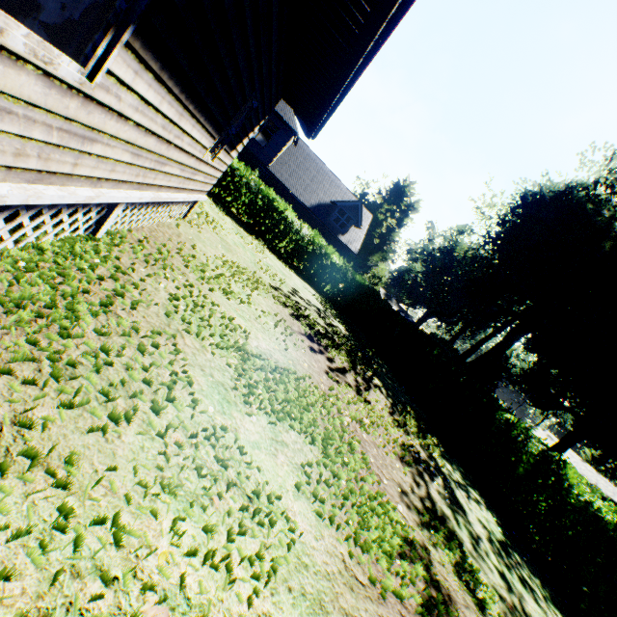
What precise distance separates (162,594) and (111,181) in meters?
3.91

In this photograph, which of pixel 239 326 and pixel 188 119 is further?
pixel 239 326

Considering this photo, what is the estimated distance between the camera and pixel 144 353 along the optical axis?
3.29 m

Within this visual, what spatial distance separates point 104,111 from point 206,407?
9.67 ft

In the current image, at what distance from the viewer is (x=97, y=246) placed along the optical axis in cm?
433

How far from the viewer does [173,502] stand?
2312mm

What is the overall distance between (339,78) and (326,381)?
5.47 m

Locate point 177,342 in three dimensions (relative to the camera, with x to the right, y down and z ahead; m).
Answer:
(-1.67, 0.44, 3.95)

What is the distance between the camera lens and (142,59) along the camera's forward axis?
2547 mm

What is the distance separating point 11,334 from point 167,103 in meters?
2.76

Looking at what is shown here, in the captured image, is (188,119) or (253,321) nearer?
(188,119)

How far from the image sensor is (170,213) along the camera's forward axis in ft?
24.7

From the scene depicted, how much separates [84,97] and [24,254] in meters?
1.75

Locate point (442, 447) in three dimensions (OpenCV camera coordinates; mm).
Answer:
(4220, 4403, 9750)

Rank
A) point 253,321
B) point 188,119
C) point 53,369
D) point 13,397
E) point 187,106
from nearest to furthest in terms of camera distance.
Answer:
point 13,397 < point 53,369 < point 187,106 < point 188,119 < point 253,321

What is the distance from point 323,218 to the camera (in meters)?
27.0

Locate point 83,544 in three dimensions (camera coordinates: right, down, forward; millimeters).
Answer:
(-1270, 1330, 1740)

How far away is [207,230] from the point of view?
10.2m

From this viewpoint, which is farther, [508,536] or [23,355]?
[508,536]

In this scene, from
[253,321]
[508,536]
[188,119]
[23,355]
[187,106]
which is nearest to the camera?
[23,355]

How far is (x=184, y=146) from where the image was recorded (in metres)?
4.78

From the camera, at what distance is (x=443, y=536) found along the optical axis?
504cm

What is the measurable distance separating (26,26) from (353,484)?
11997 mm
